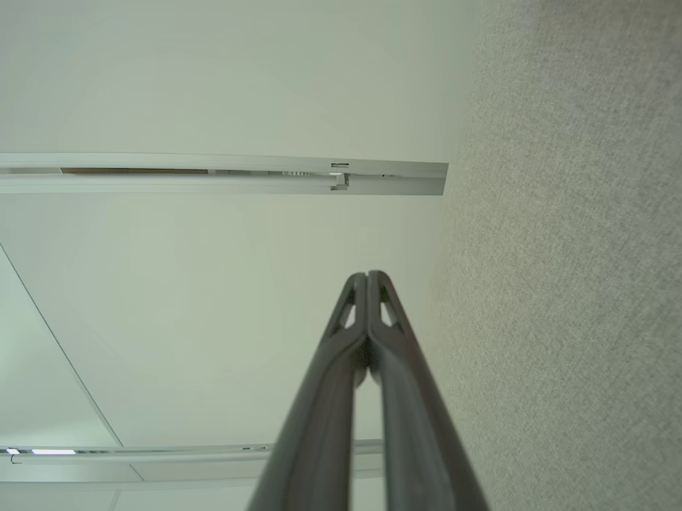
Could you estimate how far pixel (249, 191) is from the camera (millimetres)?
738 millimetres.
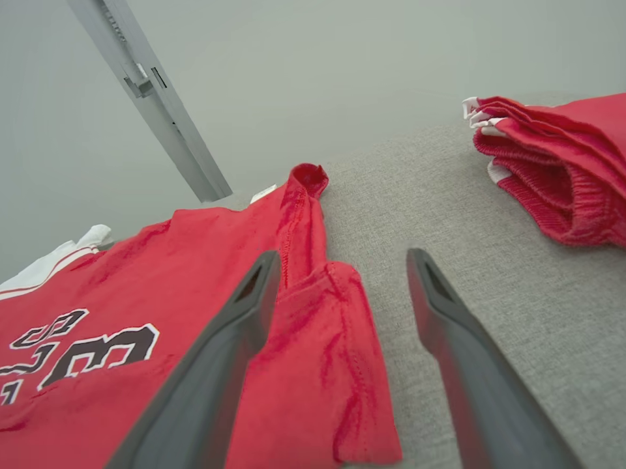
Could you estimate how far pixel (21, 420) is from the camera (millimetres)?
182 millimetres.
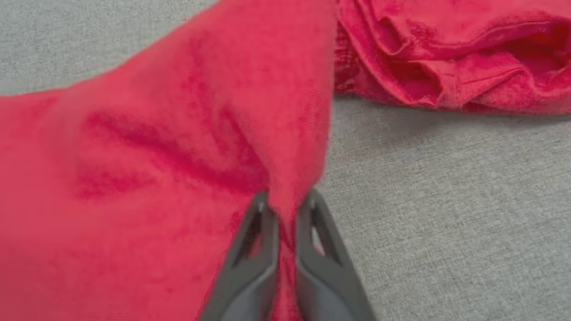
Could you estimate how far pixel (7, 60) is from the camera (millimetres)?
246 millimetres.
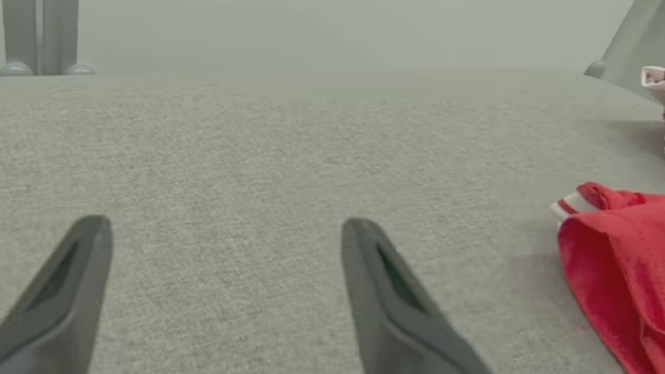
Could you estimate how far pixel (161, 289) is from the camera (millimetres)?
198 millimetres.
